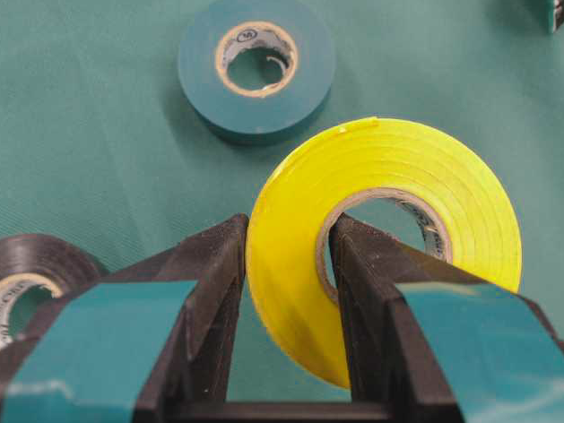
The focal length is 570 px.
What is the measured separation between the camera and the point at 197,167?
26.6 cm

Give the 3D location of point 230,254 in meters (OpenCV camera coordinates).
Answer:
(-0.012, 0.011, 0.139)

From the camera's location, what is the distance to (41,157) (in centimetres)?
26.7

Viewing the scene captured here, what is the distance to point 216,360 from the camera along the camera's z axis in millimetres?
121

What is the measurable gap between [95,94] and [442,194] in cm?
19.1

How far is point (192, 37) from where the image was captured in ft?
0.858

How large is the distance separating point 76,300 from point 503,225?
0.341 ft

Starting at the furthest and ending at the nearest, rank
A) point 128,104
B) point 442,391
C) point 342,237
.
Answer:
point 128,104, point 342,237, point 442,391

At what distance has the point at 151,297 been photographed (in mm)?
98

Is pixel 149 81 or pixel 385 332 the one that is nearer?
pixel 385 332

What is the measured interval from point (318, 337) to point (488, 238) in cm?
5.0

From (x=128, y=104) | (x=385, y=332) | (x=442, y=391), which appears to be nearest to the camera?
(x=442, y=391)

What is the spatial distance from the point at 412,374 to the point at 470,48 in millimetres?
238

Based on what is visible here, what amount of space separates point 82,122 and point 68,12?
60mm

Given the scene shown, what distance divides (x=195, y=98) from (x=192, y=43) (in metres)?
0.027

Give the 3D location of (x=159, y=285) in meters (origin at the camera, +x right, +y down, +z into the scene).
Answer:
(-0.022, 0.013, 0.103)

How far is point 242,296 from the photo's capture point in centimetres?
25.3

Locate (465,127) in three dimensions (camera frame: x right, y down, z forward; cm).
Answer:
(8.7, -4.0, 27.0)

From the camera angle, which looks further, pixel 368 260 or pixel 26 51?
pixel 26 51

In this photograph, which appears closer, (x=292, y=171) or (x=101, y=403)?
(x=101, y=403)

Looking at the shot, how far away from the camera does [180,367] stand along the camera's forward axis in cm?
8.6

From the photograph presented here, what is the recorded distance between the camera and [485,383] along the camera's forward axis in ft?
0.242

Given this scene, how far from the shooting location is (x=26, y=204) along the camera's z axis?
26.2 centimetres
